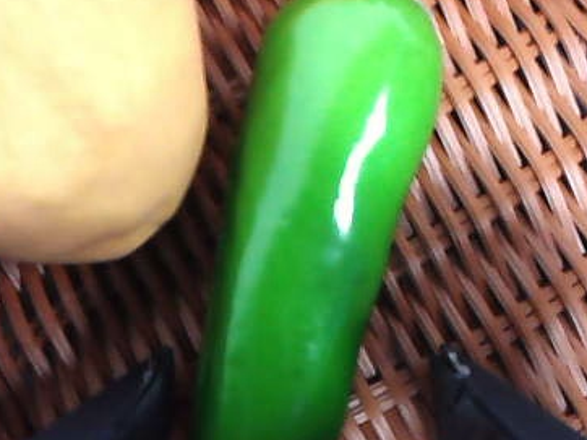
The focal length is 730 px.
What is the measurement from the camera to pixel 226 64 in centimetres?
15.4

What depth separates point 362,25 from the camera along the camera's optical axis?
125 mm

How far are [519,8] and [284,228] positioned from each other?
73 millimetres

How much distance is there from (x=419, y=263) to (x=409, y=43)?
4.6 centimetres

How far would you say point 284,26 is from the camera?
0.428 feet

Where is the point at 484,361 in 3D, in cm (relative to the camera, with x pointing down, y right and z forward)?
(2.8, 3.8, 14.7)

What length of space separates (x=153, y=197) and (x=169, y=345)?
3.8cm

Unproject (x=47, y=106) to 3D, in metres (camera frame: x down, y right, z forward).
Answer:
(-0.016, -0.034, 0.103)

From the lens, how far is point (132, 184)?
11.5 cm

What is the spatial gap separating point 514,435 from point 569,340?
0.192 feet

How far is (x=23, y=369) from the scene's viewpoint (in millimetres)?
144

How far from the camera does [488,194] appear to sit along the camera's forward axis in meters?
0.15

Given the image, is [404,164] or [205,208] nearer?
[404,164]

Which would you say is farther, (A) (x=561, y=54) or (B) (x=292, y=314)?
(A) (x=561, y=54)

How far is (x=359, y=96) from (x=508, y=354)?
0.204 ft

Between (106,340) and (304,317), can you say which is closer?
(304,317)

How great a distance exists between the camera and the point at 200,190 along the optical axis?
15.0 centimetres

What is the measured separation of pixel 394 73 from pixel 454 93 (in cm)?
3.3

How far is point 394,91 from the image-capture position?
12.3 cm

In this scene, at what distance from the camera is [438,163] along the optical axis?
0.15 m

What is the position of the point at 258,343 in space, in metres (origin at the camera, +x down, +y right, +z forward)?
(0.021, -0.006, 0.122)
